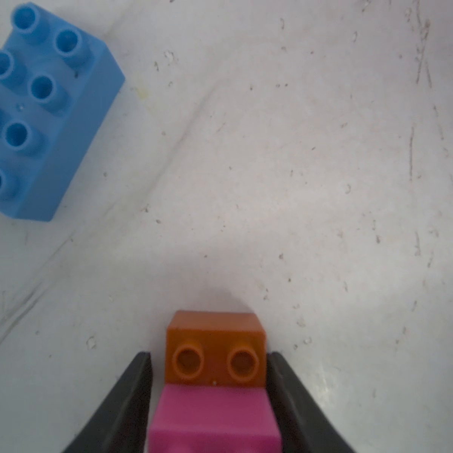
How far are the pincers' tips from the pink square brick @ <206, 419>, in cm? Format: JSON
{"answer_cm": 2.9}
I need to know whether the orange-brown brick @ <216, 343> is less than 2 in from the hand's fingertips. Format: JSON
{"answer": true}
